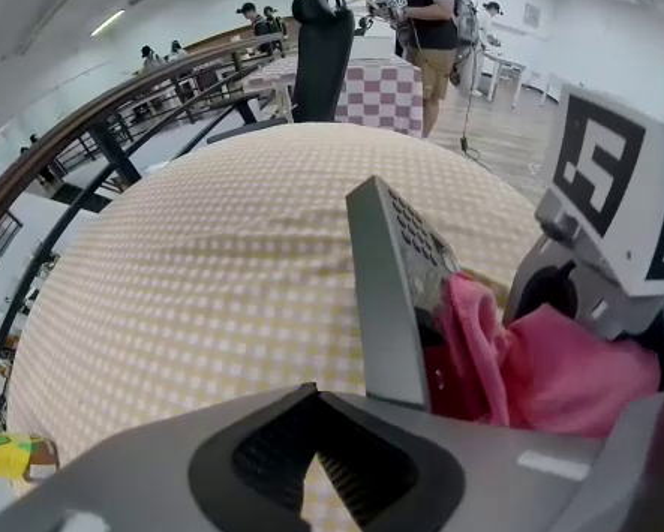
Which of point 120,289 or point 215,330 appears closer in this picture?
point 215,330

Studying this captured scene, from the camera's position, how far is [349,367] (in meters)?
0.19

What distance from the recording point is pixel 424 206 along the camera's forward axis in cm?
30.4

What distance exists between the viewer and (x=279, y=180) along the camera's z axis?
34.7cm

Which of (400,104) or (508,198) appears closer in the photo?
(508,198)

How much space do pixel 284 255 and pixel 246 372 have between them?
0.436 feet

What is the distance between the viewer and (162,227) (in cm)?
31.1

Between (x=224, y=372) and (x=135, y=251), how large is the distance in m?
0.26

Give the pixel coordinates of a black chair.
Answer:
(323, 39)

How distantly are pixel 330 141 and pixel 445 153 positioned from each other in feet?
0.74

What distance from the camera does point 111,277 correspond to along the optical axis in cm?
26.5

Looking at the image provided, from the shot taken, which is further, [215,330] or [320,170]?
[320,170]

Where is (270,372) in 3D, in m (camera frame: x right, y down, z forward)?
(-0.056, 0.098, 0.191)

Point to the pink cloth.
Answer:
[543, 363]

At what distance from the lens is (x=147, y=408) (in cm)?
16.9

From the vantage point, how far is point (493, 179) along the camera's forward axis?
357 mm

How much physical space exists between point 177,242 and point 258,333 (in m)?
0.20

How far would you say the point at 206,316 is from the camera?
0.22 m

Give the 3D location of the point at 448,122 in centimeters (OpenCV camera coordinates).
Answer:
(137.1, -168.2, 227.4)
